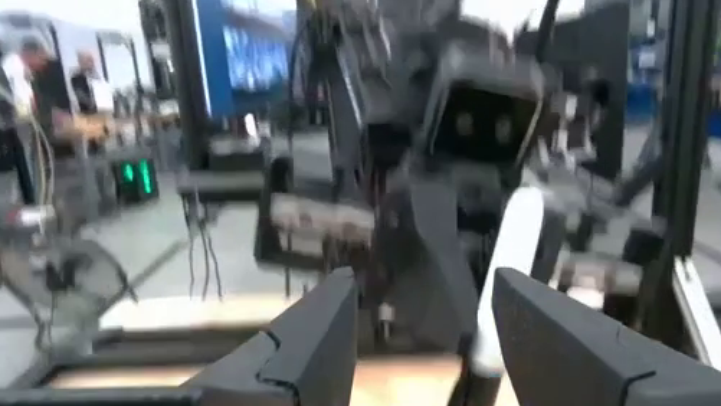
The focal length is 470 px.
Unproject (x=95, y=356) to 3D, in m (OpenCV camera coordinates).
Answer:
(-0.318, 0.184, 0.569)

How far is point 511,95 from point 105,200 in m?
5.116

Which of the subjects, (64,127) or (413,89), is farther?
(64,127)

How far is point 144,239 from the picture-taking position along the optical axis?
12.091ft

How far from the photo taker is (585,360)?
0.216ft

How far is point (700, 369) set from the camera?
5.9cm

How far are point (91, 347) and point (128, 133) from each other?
15.874 feet

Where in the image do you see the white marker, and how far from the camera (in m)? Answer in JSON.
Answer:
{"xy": [482, 372], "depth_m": 0.132}

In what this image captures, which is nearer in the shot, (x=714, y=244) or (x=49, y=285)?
(x=49, y=285)

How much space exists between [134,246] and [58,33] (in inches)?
94.92

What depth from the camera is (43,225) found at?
384.4 centimetres

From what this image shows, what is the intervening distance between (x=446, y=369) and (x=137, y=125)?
514.6 centimetres

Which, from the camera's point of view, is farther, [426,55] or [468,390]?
[426,55]

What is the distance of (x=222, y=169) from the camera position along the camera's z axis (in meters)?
0.970

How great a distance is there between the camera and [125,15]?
483.0 centimetres

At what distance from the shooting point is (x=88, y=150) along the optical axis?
14.734 feet

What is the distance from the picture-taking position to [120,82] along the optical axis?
4.808 metres

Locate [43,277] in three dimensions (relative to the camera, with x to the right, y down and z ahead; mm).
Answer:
(-1487, 349, 2232)
